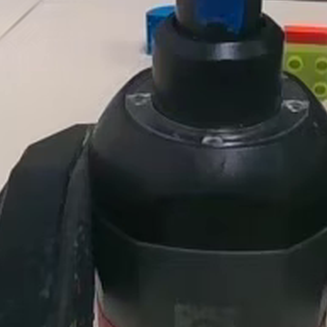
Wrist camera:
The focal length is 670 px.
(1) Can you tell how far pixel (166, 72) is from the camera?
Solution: Approximately 3.1in.
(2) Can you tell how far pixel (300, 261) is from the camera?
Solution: Approximately 3.2in.
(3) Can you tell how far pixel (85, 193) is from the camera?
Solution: Approximately 3.2in.
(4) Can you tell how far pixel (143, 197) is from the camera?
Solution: Approximately 3.1in.
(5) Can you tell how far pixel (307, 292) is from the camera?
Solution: Approximately 3.4in.
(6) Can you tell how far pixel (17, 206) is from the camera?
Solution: Approximately 2.9in.
